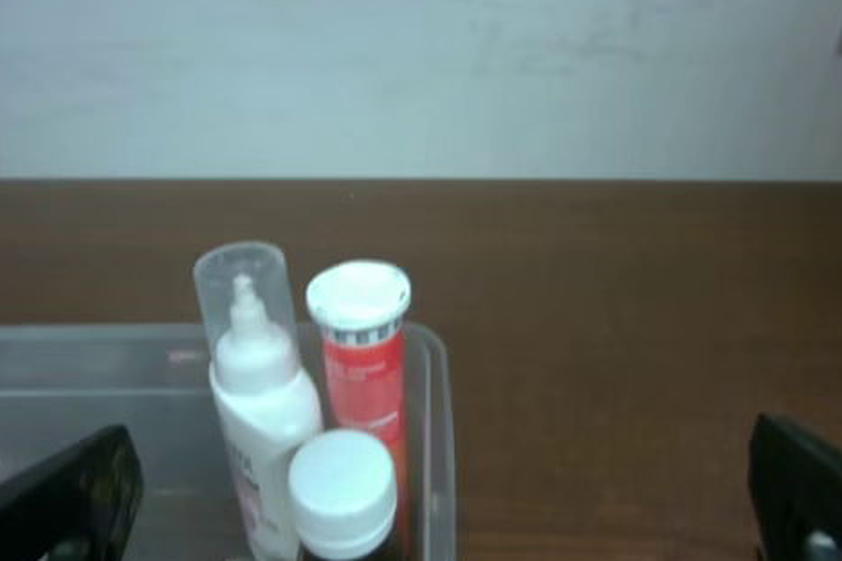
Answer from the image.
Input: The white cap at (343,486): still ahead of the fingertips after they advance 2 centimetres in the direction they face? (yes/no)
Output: yes
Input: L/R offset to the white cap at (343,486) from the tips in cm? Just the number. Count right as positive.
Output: -2.1
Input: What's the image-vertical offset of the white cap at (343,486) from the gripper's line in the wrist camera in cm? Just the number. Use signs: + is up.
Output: -5.5
